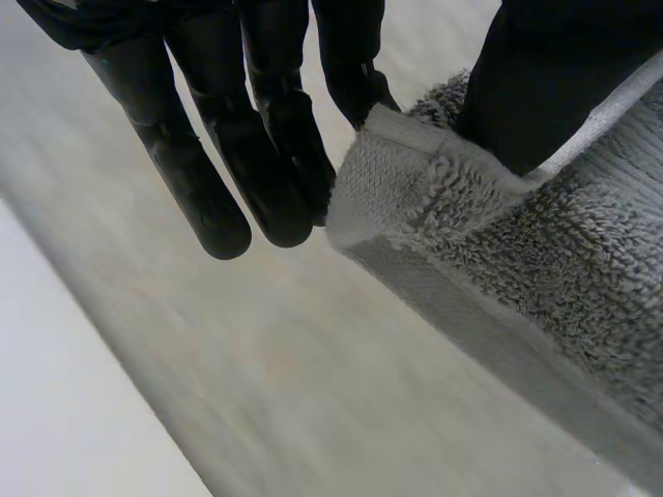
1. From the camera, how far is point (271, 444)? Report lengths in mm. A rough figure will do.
around 549 mm
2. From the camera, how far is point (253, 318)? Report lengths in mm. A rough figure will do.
around 572 mm
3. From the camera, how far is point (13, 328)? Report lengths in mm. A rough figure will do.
around 556 mm
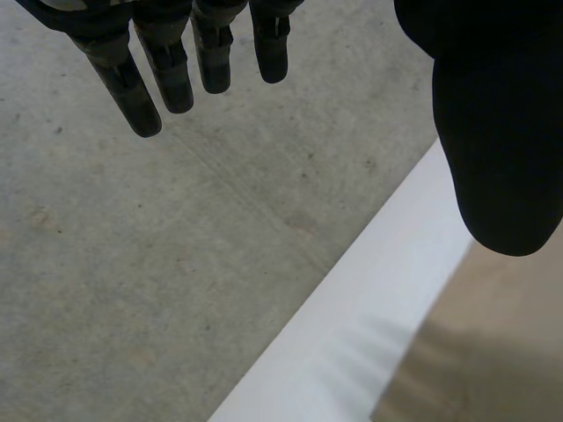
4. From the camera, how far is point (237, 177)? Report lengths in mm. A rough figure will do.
around 605 mm
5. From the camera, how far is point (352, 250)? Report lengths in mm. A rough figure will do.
around 618 mm
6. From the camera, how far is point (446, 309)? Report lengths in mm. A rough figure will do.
around 305 mm
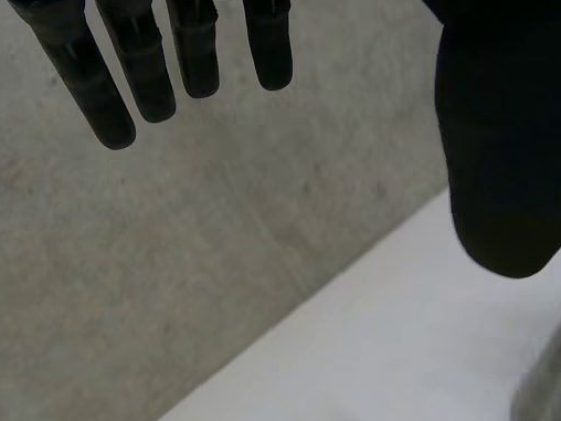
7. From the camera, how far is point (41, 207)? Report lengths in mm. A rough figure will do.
around 599 mm
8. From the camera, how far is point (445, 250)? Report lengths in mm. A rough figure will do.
around 559 mm
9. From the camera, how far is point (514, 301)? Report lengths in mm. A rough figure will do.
around 387 mm
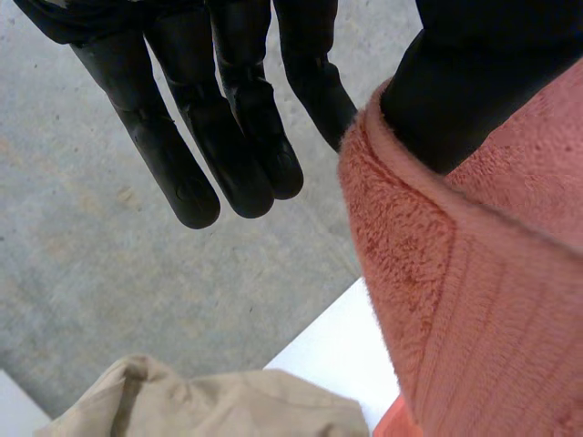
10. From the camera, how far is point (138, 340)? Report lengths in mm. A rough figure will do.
around 631 mm
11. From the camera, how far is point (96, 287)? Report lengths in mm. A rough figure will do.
around 617 mm
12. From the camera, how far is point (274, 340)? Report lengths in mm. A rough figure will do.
around 692 mm
